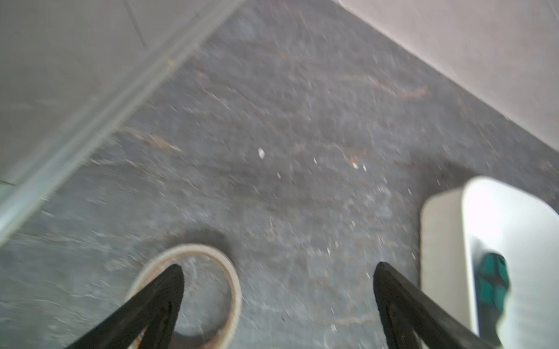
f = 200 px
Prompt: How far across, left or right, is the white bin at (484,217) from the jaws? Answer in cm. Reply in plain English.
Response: 29.6 centimeters right, more or less.

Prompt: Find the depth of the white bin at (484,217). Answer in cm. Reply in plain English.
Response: Around 28.0 centimeters.

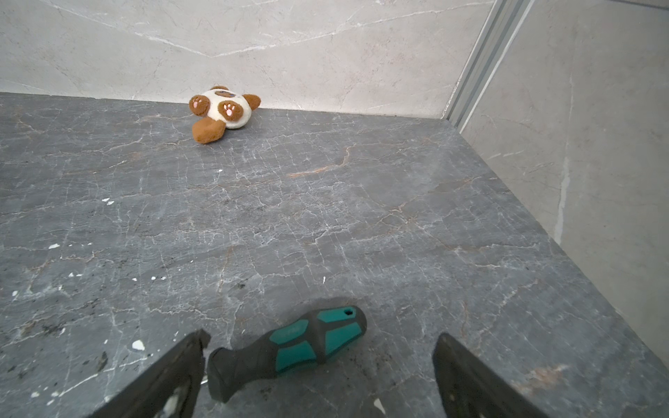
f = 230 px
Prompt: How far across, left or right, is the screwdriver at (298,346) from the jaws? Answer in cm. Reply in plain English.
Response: 1.8 centimeters left, more or less.

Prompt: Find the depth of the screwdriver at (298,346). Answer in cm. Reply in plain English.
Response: Around 14.1 centimeters.

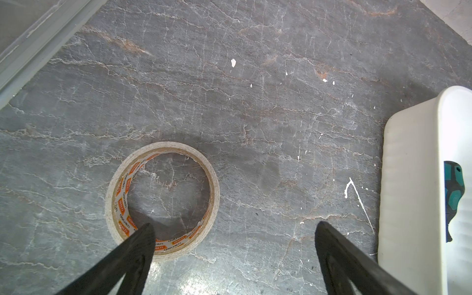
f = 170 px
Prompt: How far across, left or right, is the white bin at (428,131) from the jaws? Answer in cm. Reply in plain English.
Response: 20.6 centimeters right, more or less.

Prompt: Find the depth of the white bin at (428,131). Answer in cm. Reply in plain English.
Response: Around 17.6 centimeters.

